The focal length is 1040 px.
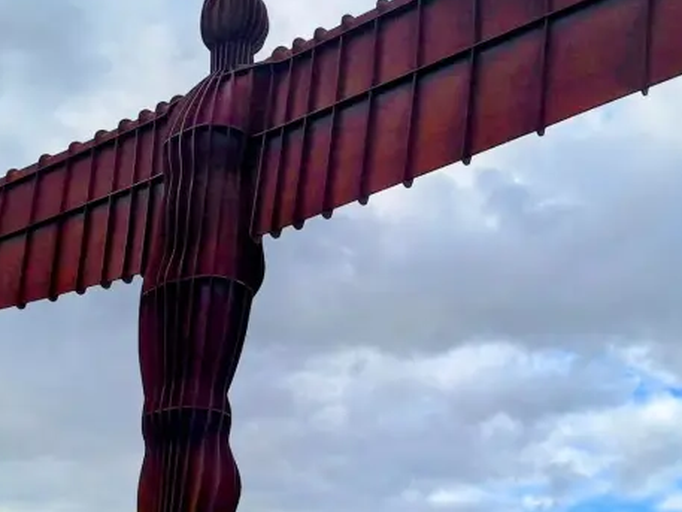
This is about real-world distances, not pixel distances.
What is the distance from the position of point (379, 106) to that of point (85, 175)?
5.45 m

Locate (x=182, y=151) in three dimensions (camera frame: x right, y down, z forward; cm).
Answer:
(-217, -143, 1436)

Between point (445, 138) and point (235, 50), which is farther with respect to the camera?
point (235, 50)

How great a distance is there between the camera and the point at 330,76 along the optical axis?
14.1 meters

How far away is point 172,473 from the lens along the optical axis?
12836 millimetres

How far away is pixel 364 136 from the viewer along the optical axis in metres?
13.4

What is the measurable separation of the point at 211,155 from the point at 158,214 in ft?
4.37

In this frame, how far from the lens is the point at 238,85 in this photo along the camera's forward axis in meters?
14.8

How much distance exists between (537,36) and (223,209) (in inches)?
186

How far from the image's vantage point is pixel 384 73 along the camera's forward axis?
13.5m

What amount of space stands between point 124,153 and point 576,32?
7.40 metres

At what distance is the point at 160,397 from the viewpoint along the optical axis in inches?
526

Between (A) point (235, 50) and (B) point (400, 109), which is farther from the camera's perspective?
(A) point (235, 50)

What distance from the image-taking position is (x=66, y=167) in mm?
16721

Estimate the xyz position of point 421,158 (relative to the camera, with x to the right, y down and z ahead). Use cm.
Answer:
(98, -118, 1273)

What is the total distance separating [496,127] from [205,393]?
4884 millimetres

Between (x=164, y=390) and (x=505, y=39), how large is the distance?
6.08 m

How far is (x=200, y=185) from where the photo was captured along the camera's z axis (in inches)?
555

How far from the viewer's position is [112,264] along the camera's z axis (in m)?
15.5

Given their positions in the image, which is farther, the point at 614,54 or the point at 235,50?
the point at 235,50

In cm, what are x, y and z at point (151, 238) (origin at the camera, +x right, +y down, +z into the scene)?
(-271, -25, 1487)
